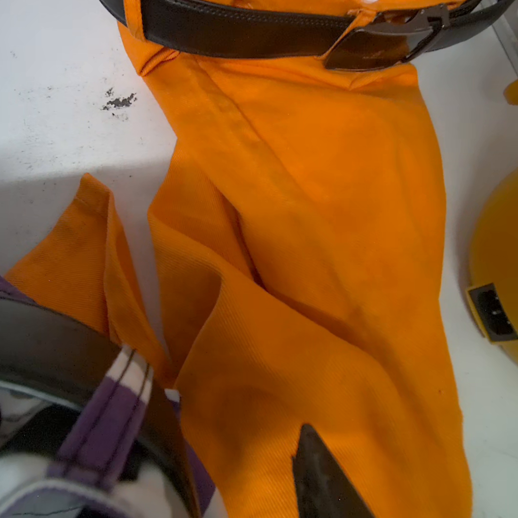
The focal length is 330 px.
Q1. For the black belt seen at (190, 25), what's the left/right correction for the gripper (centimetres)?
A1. 2.3 to the left

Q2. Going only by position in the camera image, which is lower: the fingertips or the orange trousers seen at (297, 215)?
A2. The fingertips.

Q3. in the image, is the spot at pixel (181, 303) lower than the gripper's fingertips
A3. No.

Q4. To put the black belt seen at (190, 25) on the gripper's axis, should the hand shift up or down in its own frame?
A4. up

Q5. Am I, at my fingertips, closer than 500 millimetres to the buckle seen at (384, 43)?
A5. Yes.

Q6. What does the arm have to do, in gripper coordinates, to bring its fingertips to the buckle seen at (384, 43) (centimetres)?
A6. 11.1 to the right / 11.0 up / 20.8 forward

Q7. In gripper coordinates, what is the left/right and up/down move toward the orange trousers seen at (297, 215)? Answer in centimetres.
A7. 3.9 to the right / 2.5 up

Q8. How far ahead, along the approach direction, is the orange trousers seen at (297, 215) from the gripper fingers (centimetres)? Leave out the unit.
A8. 11.1

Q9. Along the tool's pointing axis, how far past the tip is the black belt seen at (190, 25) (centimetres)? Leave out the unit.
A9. 17.4

